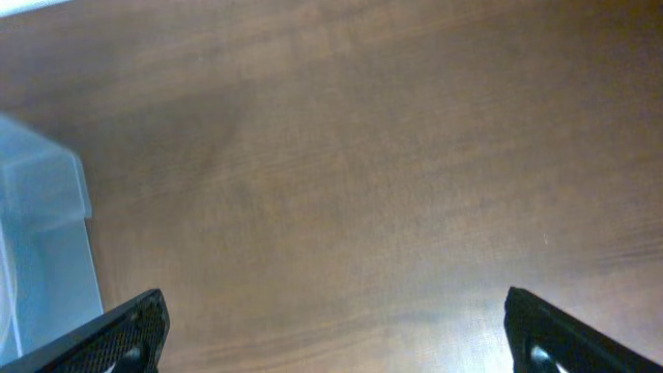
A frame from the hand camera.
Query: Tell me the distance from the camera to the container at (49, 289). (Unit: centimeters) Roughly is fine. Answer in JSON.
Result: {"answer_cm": 31}
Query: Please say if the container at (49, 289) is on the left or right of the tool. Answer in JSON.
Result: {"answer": "left"}
